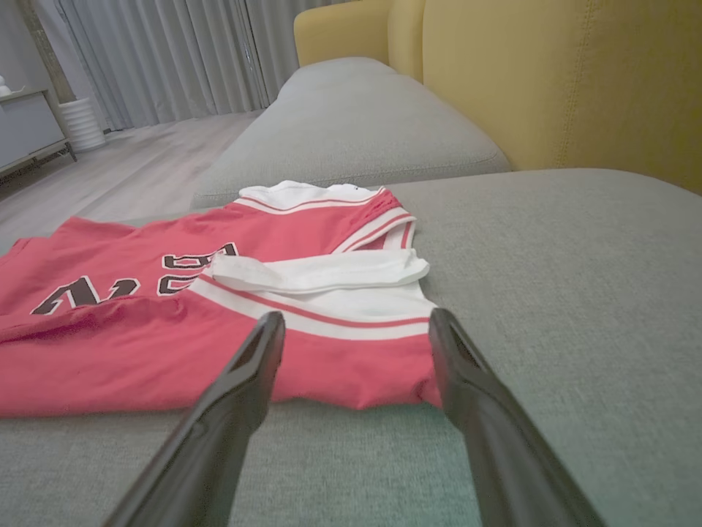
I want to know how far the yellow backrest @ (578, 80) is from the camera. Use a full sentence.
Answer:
The distance from the camera to the yellow backrest @ (578, 80) comes out to 489 mm.
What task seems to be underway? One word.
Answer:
Folding
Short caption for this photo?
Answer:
Red and white jersey on a sofa
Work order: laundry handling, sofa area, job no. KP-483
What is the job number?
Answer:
The job number is KP-483.
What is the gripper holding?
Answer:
The gripper is open and isn't holding anything.
